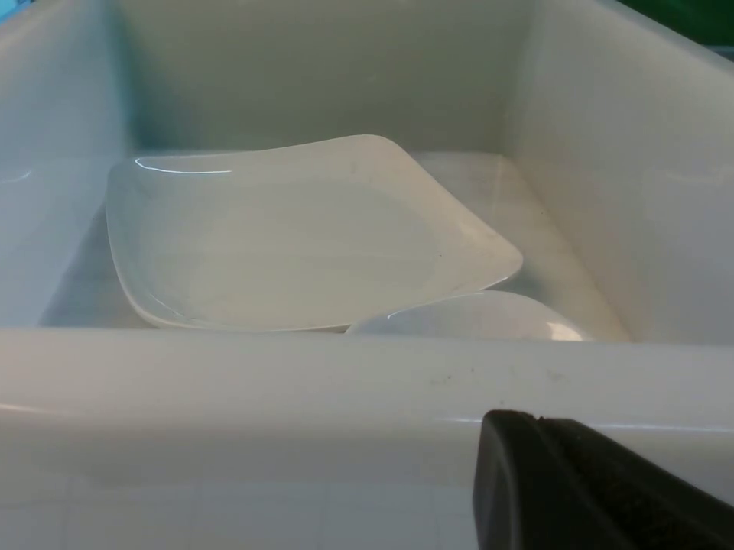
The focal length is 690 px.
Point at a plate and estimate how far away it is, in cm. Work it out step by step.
Pixel: (301, 237)
Endpoints: (113, 256), (480, 219)
Apparent size = √((480 - 113)² + (256 - 219)²) = 369 px
Physical size ≈ 24.7 cm
Distance = focal length × physical size / apparent size = 690 × 24.7 / 369 = 46.2 cm
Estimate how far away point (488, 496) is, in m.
0.106
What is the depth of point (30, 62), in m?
0.365
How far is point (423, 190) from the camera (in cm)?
51.5
